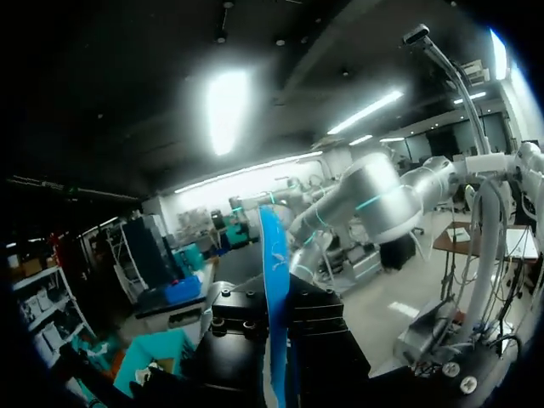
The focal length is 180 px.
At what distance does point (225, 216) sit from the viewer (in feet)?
19.489

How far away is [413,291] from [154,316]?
2.359 meters

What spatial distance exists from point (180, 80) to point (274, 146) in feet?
13.714

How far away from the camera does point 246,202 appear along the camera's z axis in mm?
1359

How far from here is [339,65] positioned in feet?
7.825

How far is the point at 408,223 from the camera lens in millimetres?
282

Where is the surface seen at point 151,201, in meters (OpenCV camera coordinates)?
(-4.399, -0.299, 5.183)

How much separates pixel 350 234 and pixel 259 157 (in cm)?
439.7

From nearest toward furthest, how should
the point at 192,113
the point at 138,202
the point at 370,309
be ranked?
the point at 370,309 → the point at 192,113 → the point at 138,202

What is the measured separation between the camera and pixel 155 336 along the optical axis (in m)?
0.482

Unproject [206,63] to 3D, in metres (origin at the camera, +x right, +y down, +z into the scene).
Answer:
(-0.937, -1.925, 1.636)

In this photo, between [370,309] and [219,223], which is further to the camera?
[219,223]

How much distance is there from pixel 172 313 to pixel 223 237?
14.868 ft

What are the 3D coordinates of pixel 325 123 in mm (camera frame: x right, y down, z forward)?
(1434, -2579, 4834)

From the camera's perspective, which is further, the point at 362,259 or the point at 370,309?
the point at 362,259

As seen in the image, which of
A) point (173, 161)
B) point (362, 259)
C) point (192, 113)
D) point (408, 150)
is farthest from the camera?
point (408, 150)

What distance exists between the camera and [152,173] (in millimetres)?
4501

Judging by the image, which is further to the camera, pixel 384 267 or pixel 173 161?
pixel 173 161

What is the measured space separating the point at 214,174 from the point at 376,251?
5088 mm

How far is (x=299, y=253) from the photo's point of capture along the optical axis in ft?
1.764

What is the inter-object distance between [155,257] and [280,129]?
4379mm

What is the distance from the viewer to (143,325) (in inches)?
38.84

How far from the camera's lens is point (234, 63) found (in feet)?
6.002
